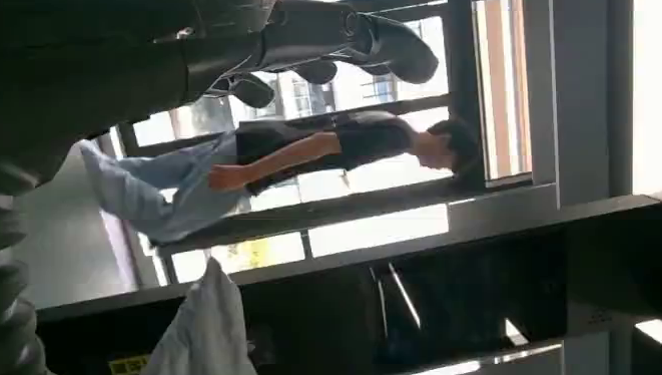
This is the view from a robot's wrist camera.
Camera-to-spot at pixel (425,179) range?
2.79 m
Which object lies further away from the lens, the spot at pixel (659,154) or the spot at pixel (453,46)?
the spot at pixel (453,46)
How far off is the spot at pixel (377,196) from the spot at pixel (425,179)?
0.33 m
